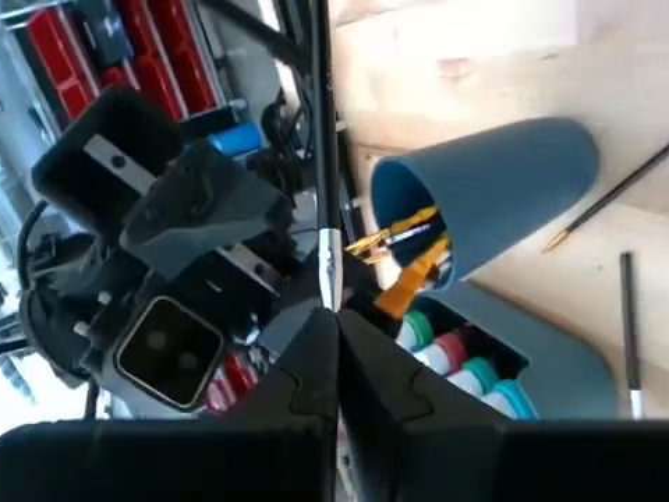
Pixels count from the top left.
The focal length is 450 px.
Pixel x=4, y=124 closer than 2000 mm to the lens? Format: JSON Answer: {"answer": false}
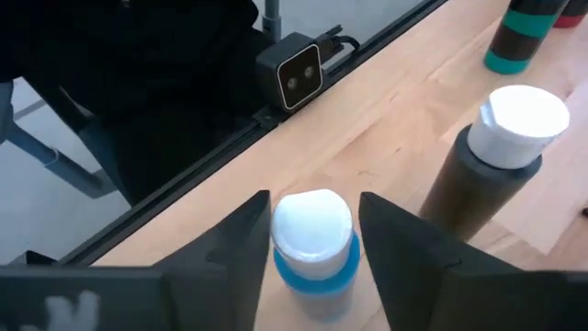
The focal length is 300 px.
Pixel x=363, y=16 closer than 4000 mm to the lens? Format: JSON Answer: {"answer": true}
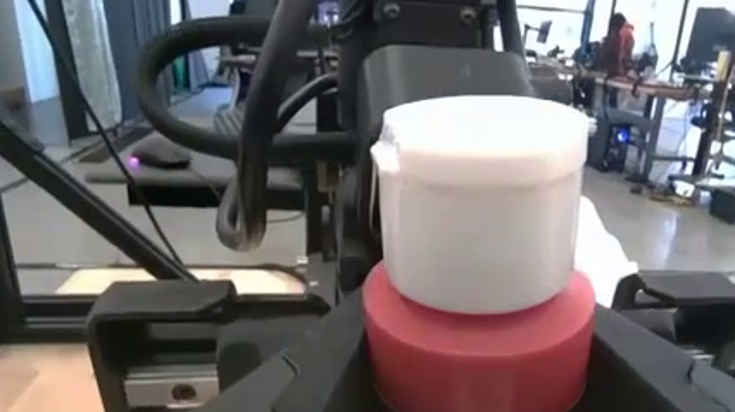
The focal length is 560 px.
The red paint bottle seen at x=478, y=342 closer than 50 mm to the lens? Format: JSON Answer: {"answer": false}
